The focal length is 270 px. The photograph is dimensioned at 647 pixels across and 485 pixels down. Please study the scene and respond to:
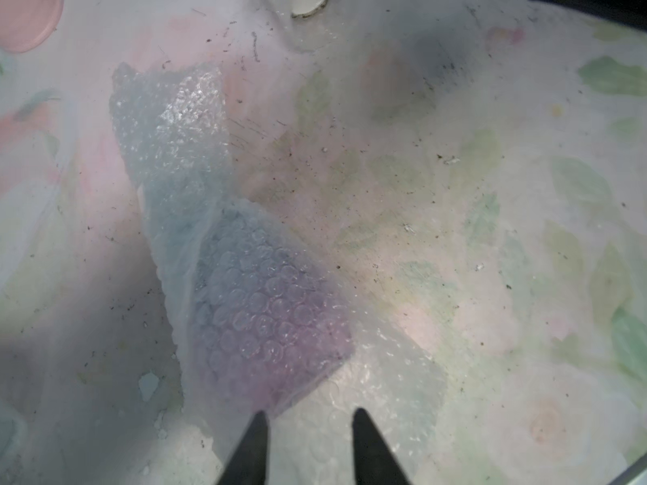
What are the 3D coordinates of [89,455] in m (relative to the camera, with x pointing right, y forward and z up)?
(-0.192, 0.204, -0.163)

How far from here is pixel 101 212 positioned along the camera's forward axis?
0.769ft

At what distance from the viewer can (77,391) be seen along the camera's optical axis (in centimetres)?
21.3

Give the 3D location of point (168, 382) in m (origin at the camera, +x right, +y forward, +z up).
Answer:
(-0.125, 0.208, -0.106)

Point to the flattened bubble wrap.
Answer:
(250, 302)

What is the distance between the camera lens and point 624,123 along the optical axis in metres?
0.213

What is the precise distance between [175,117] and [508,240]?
23.5 cm

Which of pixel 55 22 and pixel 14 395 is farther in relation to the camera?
pixel 55 22

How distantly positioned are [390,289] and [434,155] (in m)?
0.103

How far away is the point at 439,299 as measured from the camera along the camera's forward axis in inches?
7.97

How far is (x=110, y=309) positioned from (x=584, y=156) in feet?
1.274

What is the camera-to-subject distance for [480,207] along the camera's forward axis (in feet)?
0.690

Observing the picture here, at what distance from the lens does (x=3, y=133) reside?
255 mm

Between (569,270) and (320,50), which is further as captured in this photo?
(320,50)

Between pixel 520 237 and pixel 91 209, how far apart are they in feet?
1.157

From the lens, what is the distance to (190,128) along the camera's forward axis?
0.524ft

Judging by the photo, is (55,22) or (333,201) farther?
(55,22)

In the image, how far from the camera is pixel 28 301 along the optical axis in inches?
8.97
